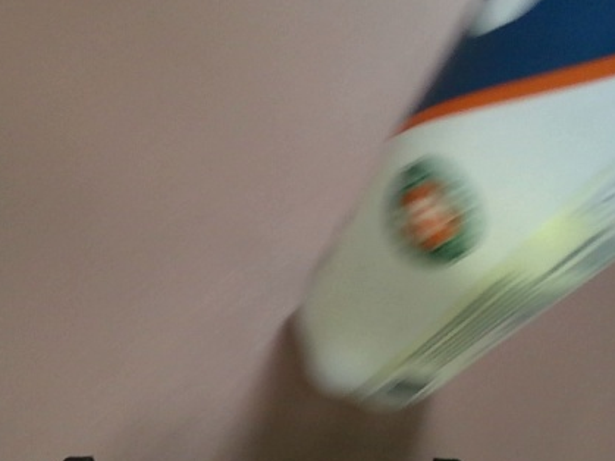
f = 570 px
the spot at (433, 43) minus the spot at (37, 386) depth (centimetres)	21.8
depth gap the spot at (382, 328) vs the spot at (603, 16) (centimetres)	8.0
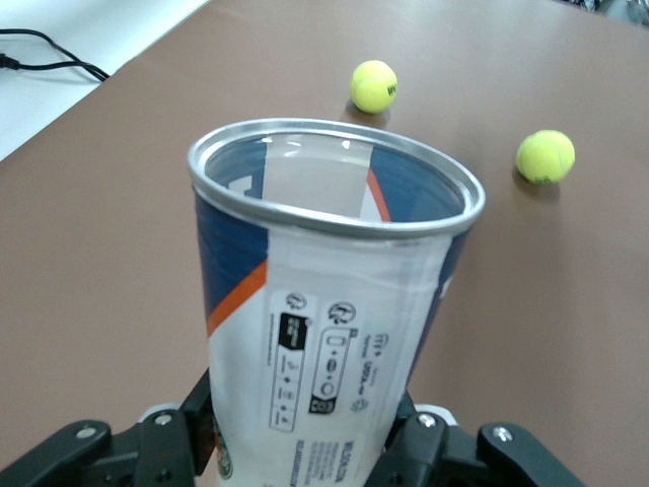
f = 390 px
the spot at (151, 32) minus the spot at (390, 415) depth (centimetres)	50.7
depth gap the spot at (546, 254) vs the spot at (165, 282) (centimetres)	9.5
